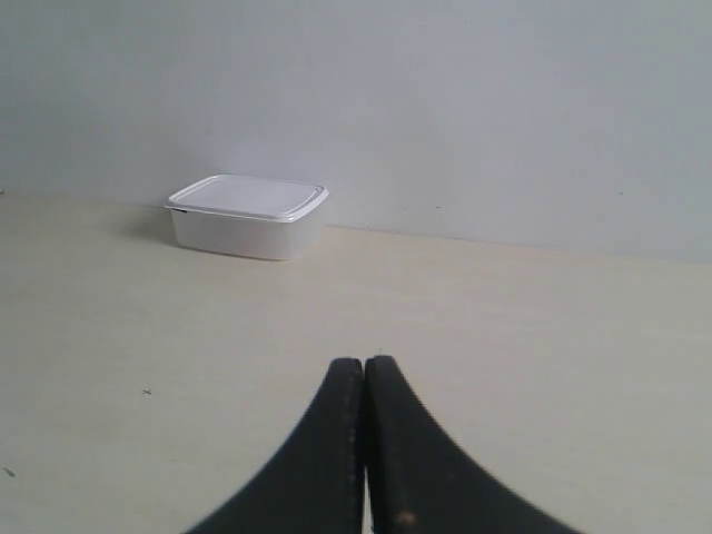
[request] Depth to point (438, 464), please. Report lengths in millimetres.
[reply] It's about 76mm away.
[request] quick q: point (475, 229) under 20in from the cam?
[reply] no
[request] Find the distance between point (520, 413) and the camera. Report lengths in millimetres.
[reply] 434mm, roughly.
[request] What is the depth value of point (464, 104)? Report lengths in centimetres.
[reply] Close to 66.3cm.
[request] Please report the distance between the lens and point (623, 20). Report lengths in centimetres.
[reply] About 57.9cm.
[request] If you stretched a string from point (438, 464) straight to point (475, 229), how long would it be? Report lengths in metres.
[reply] roughly 0.676m
